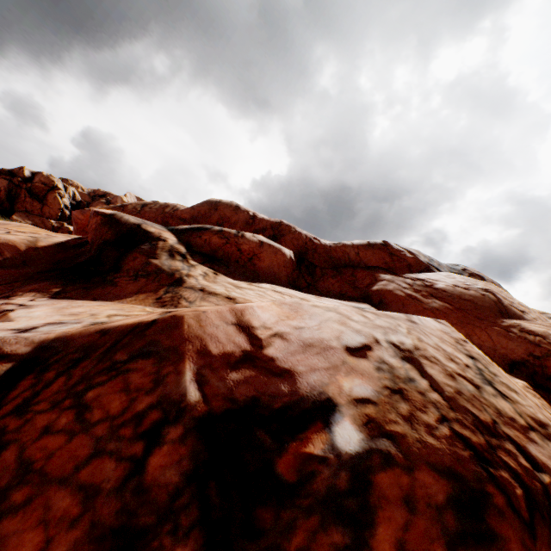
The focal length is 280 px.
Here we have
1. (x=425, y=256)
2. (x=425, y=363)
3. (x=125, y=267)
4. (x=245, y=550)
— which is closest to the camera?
(x=245, y=550)

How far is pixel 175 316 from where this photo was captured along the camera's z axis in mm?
4297

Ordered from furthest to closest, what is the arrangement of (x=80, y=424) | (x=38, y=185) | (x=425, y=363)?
(x=38, y=185)
(x=425, y=363)
(x=80, y=424)

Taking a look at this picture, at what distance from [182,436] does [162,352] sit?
123 cm

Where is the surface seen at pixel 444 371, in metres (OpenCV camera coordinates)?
(2.81, 1.60, 4.58)

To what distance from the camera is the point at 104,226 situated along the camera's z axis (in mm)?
13539

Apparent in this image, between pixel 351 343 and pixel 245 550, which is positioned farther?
pixel 351 343

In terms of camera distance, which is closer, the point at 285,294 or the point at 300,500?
the point at 300,500

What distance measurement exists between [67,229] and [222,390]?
229ft

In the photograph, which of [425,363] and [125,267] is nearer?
[425,363]

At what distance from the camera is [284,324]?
4.96 m

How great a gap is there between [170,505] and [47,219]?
73.1 m

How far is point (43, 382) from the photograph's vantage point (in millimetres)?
3836

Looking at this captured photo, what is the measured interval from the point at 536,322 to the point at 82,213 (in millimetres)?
31192

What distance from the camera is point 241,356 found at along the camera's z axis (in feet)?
12.9

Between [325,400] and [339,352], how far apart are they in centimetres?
113

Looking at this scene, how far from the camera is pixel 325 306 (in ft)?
19.5

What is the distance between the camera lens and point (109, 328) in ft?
14.9

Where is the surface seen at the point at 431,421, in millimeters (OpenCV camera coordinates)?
(1955, 1826, 3447)

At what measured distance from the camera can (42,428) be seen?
3135mm

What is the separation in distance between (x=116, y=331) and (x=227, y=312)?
1.77 m

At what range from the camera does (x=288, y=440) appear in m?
2.86

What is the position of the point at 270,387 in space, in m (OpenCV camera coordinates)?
(-0.06, 1.42, 3.49)
